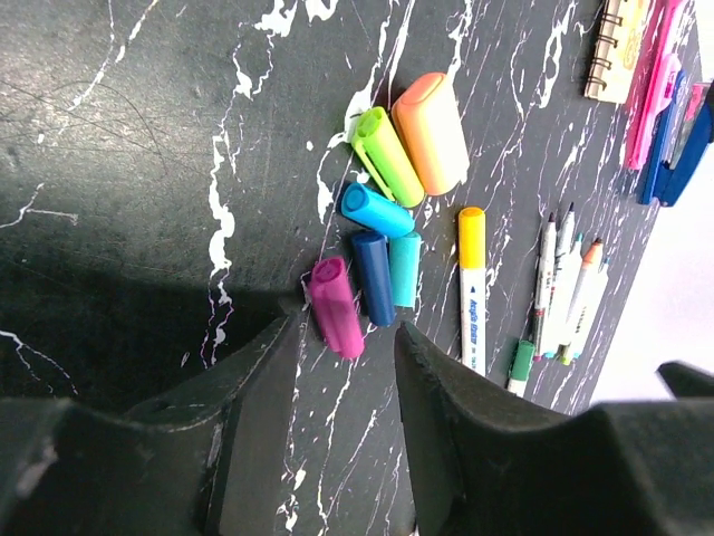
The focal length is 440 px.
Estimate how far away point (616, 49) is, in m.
0.277
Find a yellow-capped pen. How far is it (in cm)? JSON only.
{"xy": [472, 218], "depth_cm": 20.9}
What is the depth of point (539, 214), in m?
0.294
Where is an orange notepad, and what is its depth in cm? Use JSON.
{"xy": [623, 25], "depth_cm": 27.2}
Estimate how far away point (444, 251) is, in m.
0.215
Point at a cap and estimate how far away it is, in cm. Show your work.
Location: (375, 142)
Edges: (369, 169), (404, 152)
Size in pixels = √((404 − 369)² + (169 − 152)²) = 39 px
True size ≈ 1.3 cm
Depth = focal length × true size / size in pixels = 440 × 1.3 / 39 = 14.7 cm
